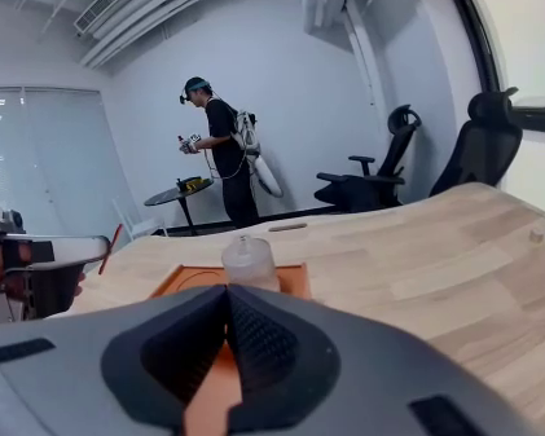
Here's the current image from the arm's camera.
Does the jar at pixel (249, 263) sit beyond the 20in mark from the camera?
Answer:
No
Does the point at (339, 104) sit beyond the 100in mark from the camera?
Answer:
No
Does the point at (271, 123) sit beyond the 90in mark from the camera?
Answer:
No
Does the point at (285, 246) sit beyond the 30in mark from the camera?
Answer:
No
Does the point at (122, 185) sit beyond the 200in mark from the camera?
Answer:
No
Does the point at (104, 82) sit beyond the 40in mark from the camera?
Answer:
Yes
